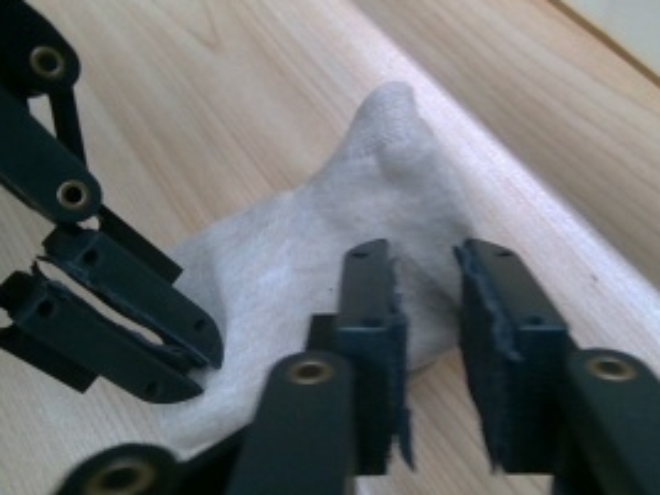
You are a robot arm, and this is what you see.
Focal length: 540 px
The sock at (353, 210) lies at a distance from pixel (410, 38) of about 10 centimetres.
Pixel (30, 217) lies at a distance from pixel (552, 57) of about 17 centimetres.
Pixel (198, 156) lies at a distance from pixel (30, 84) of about 8 centimetres.
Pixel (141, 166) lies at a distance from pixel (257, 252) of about 8 centimetres.
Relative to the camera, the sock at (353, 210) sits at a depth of 10 centimetres.
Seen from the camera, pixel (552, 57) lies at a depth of 15 centimetres.
